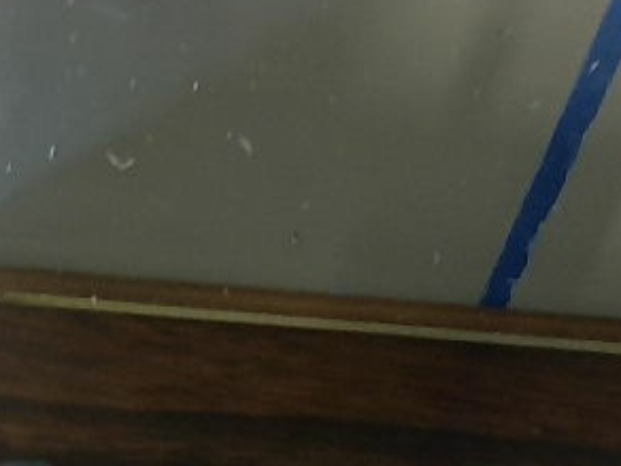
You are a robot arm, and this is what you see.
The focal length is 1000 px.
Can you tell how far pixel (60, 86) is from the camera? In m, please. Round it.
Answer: Roughly 0.26 m
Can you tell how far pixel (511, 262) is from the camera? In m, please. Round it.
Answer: Roughly 0.31 m
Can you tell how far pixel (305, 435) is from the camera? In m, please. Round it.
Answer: Roughly 0.28 m
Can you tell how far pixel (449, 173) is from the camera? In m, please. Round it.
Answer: Roughly 0.29 m
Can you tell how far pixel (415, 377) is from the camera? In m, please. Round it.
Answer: Roughly 0.30 m
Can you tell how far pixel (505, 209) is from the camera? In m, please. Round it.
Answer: Roughly 0.30 m
